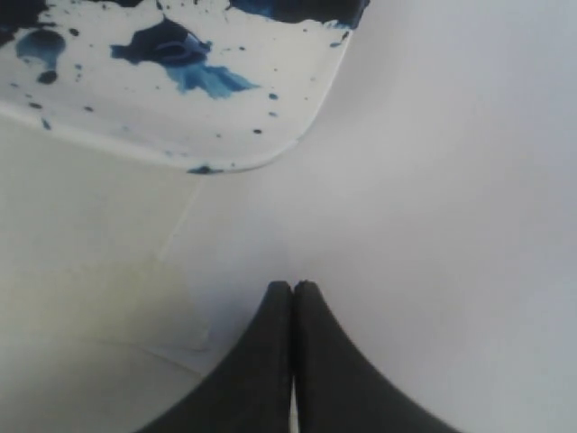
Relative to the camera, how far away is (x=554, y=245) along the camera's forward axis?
20.9cm

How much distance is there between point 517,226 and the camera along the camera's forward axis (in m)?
0.20

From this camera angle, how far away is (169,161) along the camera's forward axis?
0.09m

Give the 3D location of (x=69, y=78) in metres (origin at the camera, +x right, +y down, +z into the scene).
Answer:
(-0.048, -0.026, 0.099)

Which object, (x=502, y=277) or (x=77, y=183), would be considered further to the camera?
(x=502, y=277)

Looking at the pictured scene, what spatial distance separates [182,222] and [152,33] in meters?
0.05

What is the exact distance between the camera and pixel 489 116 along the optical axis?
0.680ft

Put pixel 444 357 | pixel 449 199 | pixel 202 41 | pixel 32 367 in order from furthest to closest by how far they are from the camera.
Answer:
1. pixel 449 199
2. pixel 444 357
3. pixel 202 41
4. pixel 32 367

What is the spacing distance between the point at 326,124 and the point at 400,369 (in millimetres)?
87

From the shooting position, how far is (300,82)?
0.397ft

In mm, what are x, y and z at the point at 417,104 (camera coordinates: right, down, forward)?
(54, -38, 185)

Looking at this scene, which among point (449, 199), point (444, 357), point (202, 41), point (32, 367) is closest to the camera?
point (32, 367)

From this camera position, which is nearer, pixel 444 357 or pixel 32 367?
pixel 32 367

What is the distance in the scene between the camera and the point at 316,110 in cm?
11.5

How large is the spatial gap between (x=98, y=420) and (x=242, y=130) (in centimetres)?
7.4

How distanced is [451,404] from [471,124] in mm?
116

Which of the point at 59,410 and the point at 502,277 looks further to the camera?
the point at 502,277

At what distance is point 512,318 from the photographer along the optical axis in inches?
7.20

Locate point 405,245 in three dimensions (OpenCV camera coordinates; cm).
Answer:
(4.3, 1.8, 16.2)

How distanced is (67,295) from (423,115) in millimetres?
146

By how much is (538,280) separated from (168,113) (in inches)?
6.93

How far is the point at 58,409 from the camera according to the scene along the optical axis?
9.8 centimetres

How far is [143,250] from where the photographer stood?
115mm
